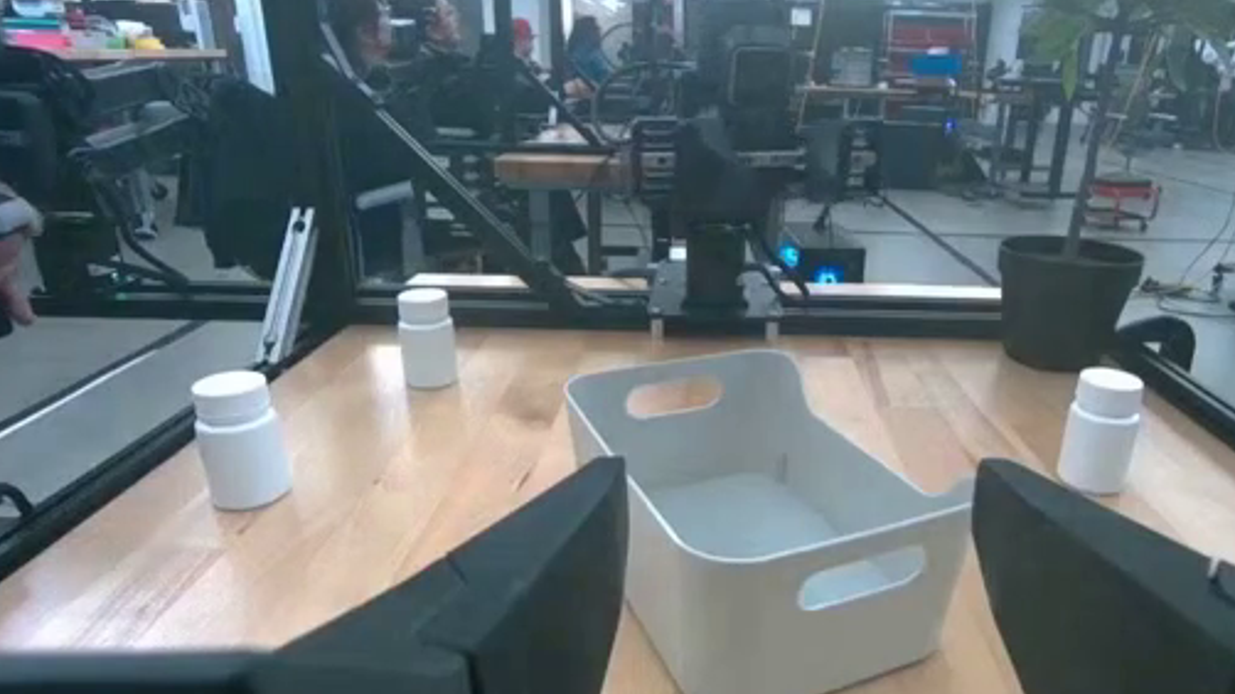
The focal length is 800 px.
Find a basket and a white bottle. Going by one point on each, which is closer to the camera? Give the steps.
Basket: at (771, 609), depth ≈ 29.7 cm
White bottle: at (237, 419), depth ≈ 43.2 cm
Depths: 29.7 < 43.2
Answer: basket
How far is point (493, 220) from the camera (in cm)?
73.0
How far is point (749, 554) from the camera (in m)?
0.417
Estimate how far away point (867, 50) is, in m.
4.664
